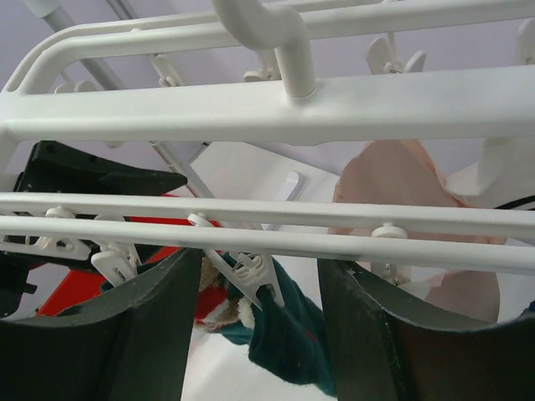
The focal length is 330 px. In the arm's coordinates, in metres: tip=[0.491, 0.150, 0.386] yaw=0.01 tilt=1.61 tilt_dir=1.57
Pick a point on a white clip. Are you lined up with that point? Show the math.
White clip: at (253, 271)
Spot straight below the gripper: (259, 247)
Offset right in the image ≈ -0.013 m
Offset up in the image ≈ 0.004 m
Image right, in the arm's axes = (cos(yaw), sin(yaw)) = (cos(0.01), sin(0.01)) = (1.000, 0.010)
Image up, in the arm's axes = (-sin(yaw), cos(yaw)) = (-0.010, 1.000)
Move = offset right * image right + offset up * image up = -0.013 * (1.000, 0.010) + 0.004 * (-0.010, 1.000) = (-0.013, 0.004) m
Target = tip + move = (0.491, 0.150) + (-0.013, 0.004) = (0.478, 0.154) m
Distance to move = sqrt((-0.013)^2 + 0.004^2) = 0.014 m
Lined up (within 0.02 m)? 0.014 < 0.02, so yes
